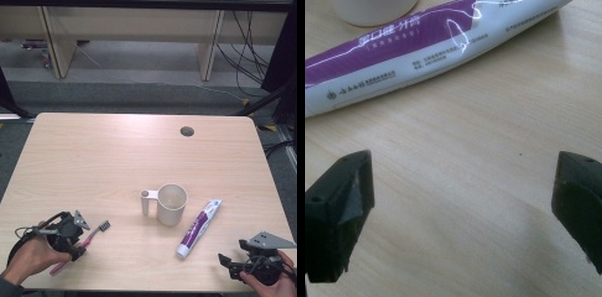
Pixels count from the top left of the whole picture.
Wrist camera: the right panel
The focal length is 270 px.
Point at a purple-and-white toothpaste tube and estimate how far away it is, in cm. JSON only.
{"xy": [412, 47], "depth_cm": 14.9}
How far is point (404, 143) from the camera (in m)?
0.146
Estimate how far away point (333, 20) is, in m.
0.209
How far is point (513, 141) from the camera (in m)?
0.140
